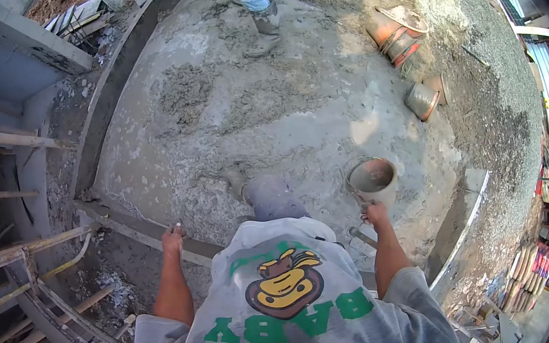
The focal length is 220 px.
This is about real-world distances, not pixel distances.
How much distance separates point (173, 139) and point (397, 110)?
1.391m

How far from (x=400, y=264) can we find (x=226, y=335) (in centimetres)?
38.3

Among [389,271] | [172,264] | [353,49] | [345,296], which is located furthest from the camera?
[353,49]

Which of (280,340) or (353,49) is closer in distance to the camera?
(280,340)

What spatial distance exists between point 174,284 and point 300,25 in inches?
59.35

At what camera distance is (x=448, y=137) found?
126.3cm

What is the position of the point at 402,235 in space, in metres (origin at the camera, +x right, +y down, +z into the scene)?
(0.873, 0.423, 1.218)

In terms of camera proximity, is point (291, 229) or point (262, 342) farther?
point (291, 229)

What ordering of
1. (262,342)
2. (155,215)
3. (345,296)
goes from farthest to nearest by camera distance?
(155,215)
(345,296)
(262,342)

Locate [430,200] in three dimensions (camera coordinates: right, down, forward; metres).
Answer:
(1.106, 0.186, 1.217)

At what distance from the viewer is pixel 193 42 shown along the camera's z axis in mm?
1041

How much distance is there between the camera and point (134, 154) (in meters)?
1.045

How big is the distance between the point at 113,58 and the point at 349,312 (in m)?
1.419

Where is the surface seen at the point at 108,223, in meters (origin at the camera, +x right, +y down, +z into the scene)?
(-0.866, 0.266, 0.849)

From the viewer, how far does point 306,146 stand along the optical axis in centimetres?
120.8

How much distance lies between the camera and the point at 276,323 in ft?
0.627

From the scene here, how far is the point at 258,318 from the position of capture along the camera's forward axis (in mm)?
200

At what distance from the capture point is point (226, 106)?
1101mm

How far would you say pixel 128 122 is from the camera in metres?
1.031

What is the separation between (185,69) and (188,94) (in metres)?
0.160

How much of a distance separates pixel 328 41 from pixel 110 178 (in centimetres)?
162.1

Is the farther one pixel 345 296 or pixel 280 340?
pixel 345 296

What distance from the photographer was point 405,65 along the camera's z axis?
117.4cm
